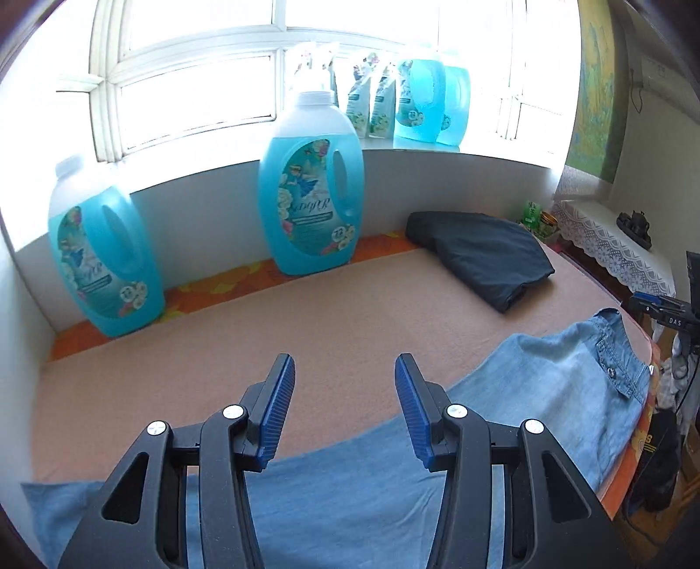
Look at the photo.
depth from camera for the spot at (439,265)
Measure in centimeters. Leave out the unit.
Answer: 43.9
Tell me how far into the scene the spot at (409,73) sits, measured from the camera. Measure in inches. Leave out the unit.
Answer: 17.9
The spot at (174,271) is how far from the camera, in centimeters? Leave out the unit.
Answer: 38.1
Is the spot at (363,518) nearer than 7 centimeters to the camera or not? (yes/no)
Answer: No.
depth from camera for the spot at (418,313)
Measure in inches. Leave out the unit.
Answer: 14.1
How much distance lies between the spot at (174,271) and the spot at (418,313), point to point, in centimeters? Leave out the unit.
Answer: 38.8
